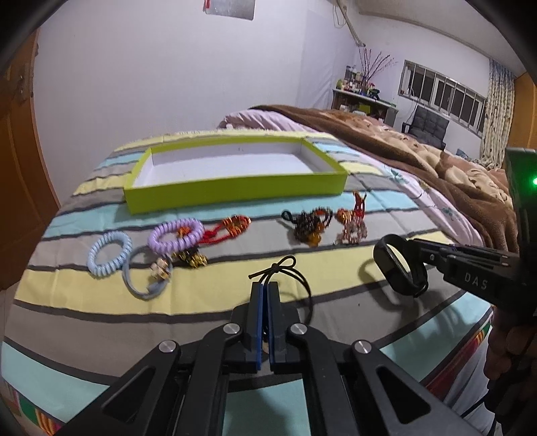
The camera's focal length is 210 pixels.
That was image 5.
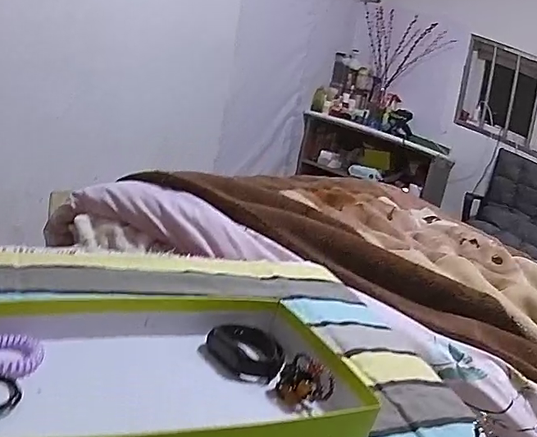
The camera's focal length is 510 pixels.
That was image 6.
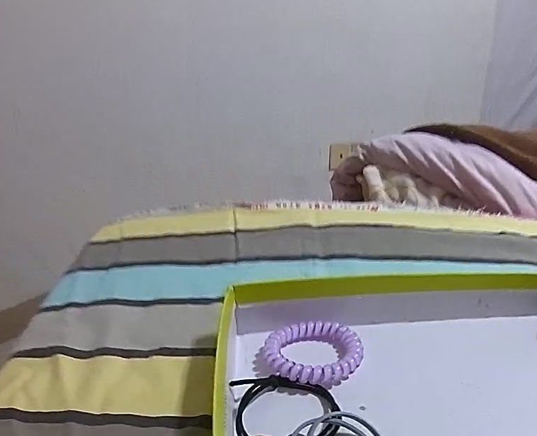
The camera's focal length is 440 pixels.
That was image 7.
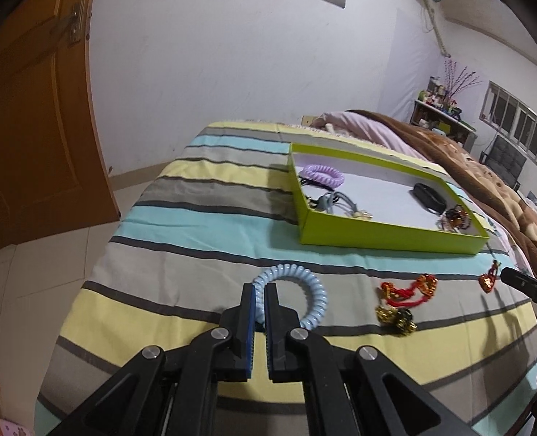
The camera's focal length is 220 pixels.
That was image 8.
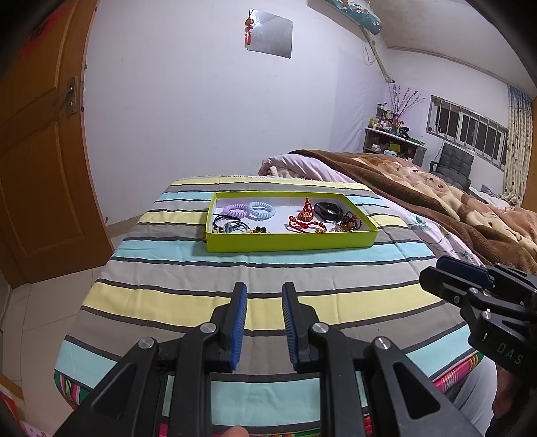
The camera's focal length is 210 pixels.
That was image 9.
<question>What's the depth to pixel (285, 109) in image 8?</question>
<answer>Close to 130.1 cm.</answer>
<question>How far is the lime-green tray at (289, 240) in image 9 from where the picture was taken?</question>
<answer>The camera is 29.7 cm from the lime-green tray at (289, 240) in image 9.</answer>
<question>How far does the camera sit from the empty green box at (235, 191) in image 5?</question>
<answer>That's 22.5 cm.</answer>
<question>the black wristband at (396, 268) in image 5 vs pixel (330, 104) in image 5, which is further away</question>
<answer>I think pixel (330, 104) in image 5.</answer>
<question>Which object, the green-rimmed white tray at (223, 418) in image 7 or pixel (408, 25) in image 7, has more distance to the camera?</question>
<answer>Pixel (408, 25) in image 7 lies farther out.</answer>
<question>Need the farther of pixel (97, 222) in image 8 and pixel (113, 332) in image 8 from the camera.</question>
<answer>That would be pixel (97, 222) in image 8.</answer>
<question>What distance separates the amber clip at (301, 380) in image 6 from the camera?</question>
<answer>34.6 cm, roughly.</answer>
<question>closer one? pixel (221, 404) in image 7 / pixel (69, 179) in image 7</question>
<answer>Pixel (221, 404) in image 7 is closer.</answer>
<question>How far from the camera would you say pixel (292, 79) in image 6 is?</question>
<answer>That's 249.6 cm.</answer>
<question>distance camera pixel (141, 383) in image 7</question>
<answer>Somewhere near 21.7 cm.</answer>
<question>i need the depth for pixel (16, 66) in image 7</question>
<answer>Its depth is about 92.6 cm.</answer>
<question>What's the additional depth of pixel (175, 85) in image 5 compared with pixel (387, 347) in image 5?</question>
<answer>Just about 82.0 cm.</answer>
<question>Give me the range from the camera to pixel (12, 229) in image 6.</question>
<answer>Its depth is about 139.3 cm.</answer>
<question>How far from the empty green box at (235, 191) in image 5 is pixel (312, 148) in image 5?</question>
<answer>Approximately 18.7 cm.</answer>
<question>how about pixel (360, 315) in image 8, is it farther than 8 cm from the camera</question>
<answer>yes</answer>
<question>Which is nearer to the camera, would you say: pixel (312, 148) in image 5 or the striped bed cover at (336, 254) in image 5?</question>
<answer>I'd say the striped bed cover at (336, 254) in image 5.</answer>
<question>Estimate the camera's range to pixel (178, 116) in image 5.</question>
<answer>It's roughly 108.7 cm from the lens.</answer>
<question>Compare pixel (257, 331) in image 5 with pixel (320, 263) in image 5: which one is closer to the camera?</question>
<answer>Pixel (257, 331) in image 5 is in front.</answer>
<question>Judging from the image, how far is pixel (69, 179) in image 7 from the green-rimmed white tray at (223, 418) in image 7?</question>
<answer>~109.2 cm</answer>
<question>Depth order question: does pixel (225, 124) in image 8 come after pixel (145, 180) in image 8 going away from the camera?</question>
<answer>no</answer>
